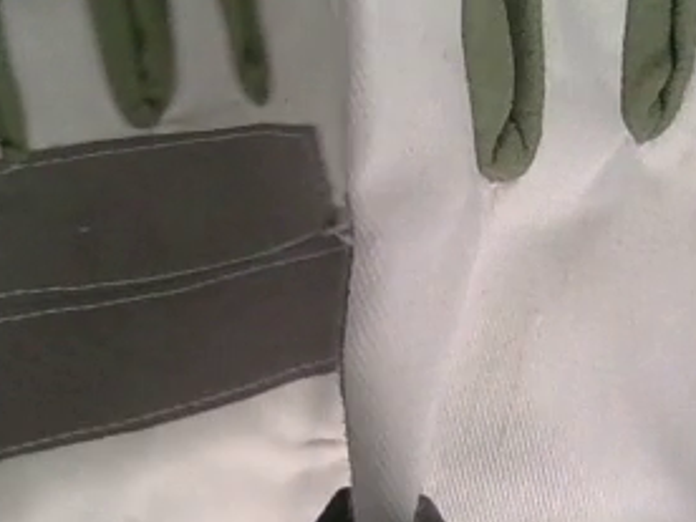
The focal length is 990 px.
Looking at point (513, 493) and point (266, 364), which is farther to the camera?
point (266, 364)

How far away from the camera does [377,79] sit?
0.404 ft

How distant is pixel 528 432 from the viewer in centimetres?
15.2

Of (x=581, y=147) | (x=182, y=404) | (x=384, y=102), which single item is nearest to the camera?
(x=384, y=102)

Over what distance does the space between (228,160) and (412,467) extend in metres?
0.154

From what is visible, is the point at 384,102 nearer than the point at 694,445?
Yes

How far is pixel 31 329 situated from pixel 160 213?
0.146ft

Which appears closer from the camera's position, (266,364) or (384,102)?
(384,102)

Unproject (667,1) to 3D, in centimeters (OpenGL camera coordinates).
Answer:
(4.8, 3.8, -15.1)

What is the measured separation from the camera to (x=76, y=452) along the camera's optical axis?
0.256 meters

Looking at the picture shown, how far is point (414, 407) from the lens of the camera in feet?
0.452

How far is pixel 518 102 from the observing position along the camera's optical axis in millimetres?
145

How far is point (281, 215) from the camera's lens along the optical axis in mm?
283

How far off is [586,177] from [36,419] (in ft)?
0.525

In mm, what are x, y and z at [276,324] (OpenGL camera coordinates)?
(-20, -18, -280)

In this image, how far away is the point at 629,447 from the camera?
0.528ft

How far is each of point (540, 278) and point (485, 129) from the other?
2.5 cm

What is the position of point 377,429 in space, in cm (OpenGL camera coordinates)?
(0.4, -2.3, -13.3)

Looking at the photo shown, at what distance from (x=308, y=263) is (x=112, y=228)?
0.057 m

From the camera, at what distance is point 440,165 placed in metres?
0.133

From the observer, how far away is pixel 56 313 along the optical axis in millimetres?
252

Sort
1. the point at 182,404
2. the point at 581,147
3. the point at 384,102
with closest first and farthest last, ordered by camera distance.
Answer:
1. the point at 384,102
2. the point at 581,147
3. the point at 182,404
